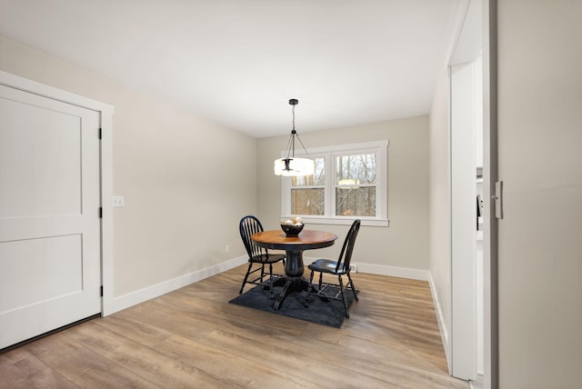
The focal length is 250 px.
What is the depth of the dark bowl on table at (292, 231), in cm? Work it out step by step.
Edges: (280, 227), (303, 227)
True size ≈ 26.9 cm
Size in the image = 303 - 280 = 23 px
Distance from the camera = focal length × true size / size in the image = 250 × 26.9 / 23 = 292.4 cm
